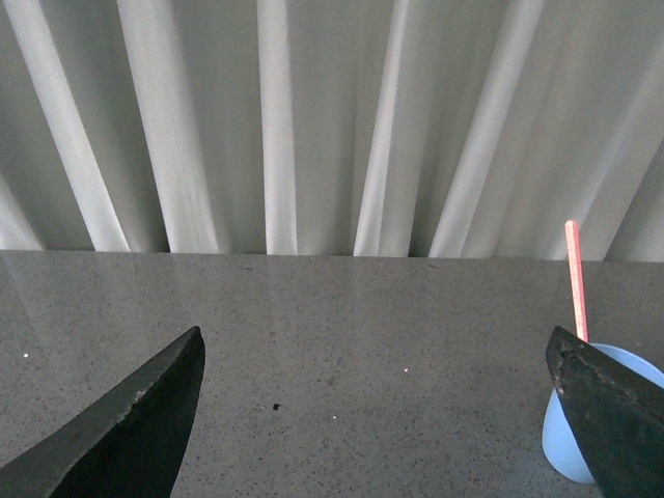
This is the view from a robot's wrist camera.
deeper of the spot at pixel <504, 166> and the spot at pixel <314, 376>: The spot at pixel <504, 166>.
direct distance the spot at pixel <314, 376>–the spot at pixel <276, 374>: 0.042m.
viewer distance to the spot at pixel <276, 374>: 0.449m.
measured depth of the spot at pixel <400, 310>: 0.544m.
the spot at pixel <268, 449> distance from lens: 0.374m.
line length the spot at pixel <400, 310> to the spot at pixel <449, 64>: 0.317m.
